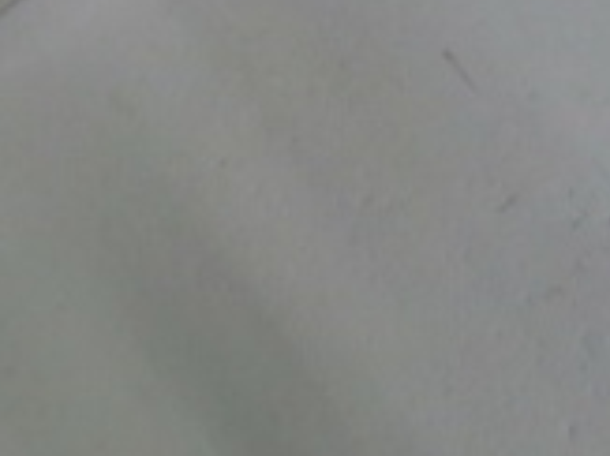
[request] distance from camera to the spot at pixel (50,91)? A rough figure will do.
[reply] Looks like 9 in.
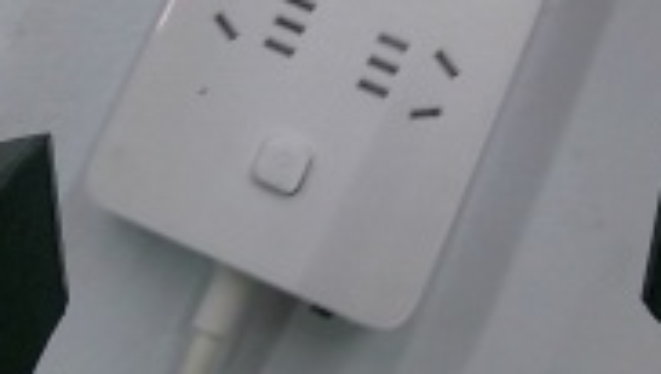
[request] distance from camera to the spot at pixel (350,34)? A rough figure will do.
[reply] Looks like 8 in.
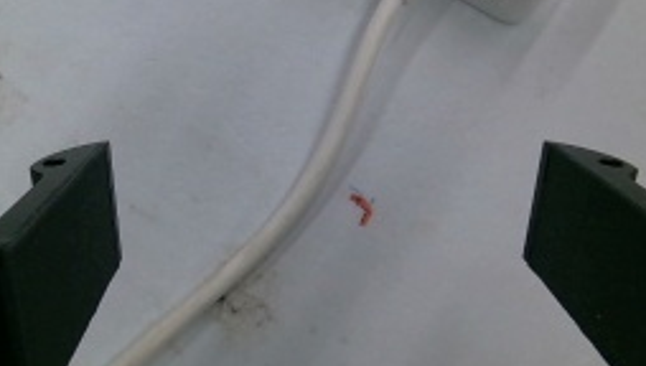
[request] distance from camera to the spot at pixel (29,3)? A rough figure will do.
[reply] Looks like 8 in.
